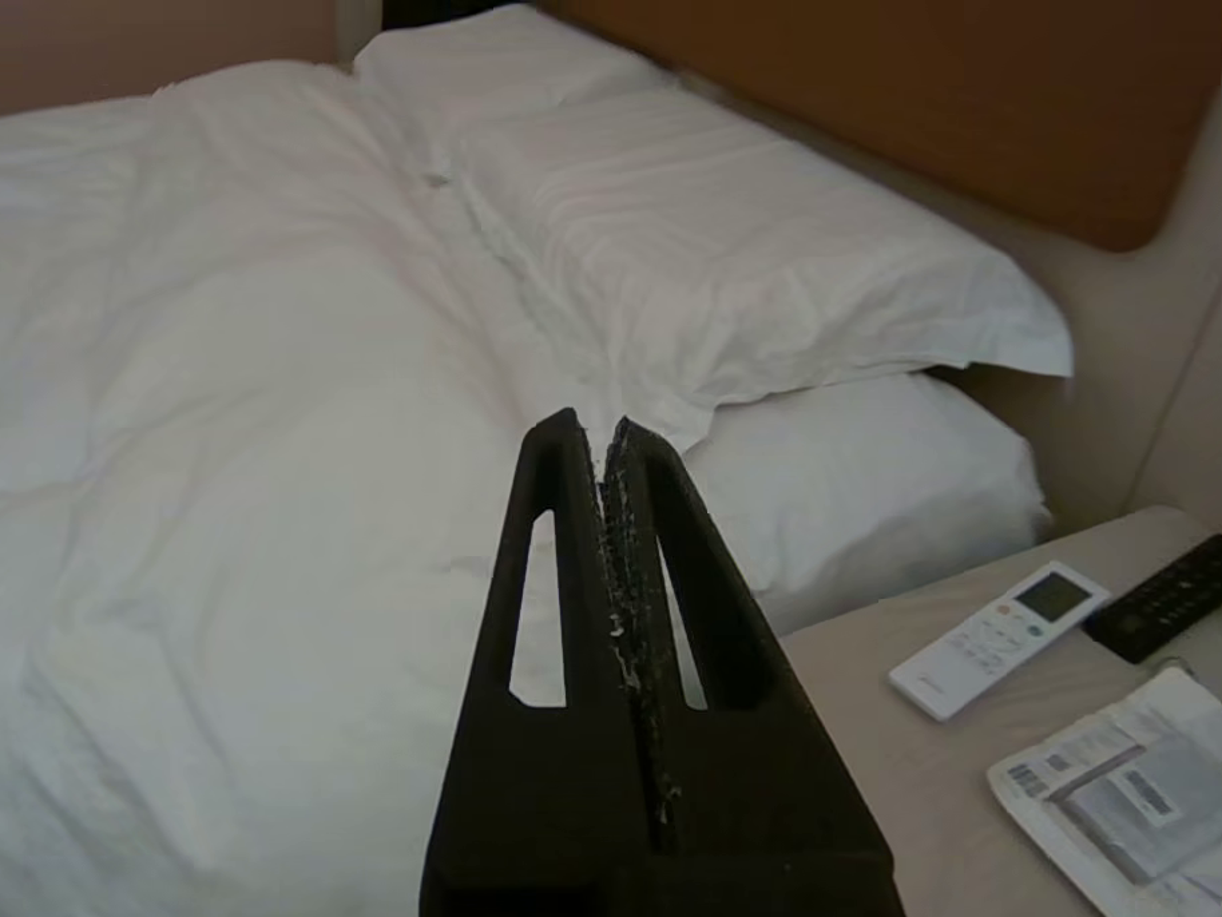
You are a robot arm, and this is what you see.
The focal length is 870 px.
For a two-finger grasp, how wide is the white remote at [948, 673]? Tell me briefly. 0.047 m
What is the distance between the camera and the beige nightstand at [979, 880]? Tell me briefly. That's 0.526 m.
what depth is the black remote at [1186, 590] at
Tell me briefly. The camera is 0.666 m from the black remote at [1186, 590].
